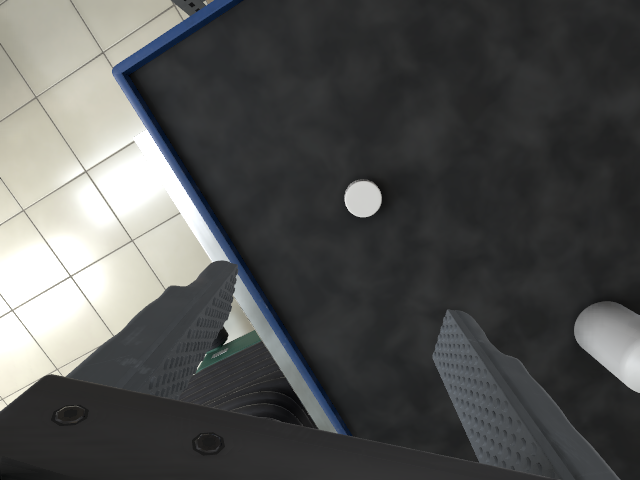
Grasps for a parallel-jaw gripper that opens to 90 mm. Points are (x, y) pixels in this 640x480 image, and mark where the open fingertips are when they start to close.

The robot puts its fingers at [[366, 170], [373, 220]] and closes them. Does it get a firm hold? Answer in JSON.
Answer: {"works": true}

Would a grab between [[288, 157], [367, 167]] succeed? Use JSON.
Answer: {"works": false, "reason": "misses"}

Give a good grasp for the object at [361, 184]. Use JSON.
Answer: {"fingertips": [[335, 209], [389, 184]]}

